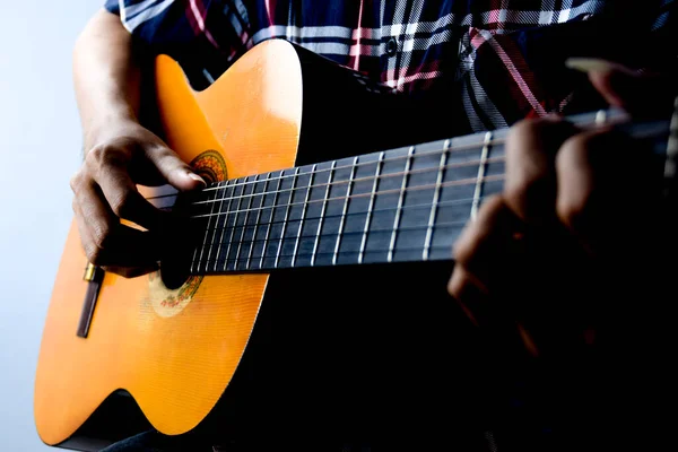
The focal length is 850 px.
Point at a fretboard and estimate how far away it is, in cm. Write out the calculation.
Position in the image: (354, 207)
Edge pixels: (198, 241), (666, 129)
Apparent span = √((666 - 198)² + (241 - 129)²) = 481 px
Real span ≈ 29.0 cm
Distance from the camera = focal length · real span / apparent span = 850 · 29.0 / 481 = 51.2 cm
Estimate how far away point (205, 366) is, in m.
0.64
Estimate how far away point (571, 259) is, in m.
0.43
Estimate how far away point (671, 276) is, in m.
0.41
